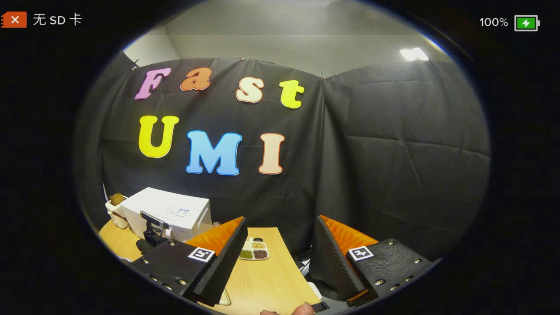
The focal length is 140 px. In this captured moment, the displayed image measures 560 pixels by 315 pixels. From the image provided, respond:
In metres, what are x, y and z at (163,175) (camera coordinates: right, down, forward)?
(-0.735, 0.103, 0.645)

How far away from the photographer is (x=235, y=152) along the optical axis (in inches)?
31.54

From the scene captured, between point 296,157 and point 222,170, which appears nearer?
point 222,170

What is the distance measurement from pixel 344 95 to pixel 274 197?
0.89m

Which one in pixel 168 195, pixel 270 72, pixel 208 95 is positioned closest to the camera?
pixel 168 195

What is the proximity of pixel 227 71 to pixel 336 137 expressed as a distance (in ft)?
2.89

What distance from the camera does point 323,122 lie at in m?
0.92

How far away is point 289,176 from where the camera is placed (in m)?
0.92

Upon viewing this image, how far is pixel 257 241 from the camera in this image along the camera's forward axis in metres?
0.61

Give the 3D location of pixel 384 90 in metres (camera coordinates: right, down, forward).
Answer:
(0.525, -0.404, 0.472)

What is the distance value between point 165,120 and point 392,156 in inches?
48.19

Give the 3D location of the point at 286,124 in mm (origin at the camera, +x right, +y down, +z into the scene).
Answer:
(36, -269, 900)

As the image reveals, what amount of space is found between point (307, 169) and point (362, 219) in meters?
0.51

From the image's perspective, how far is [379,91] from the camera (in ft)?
1.65

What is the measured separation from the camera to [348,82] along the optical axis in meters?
0.71

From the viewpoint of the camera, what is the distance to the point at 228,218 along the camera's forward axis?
79.9cm

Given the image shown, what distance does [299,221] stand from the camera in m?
0.93

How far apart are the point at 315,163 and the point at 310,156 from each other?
0.214 ft

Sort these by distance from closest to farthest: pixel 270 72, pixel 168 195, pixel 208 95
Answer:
pixel 168 195 < pixel 208 95 < pixel 270 72

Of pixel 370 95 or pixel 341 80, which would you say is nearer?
pixel 370 95

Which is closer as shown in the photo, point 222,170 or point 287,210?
point 222,170

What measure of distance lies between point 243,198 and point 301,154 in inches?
19.59

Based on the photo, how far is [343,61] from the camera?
4.455 ft
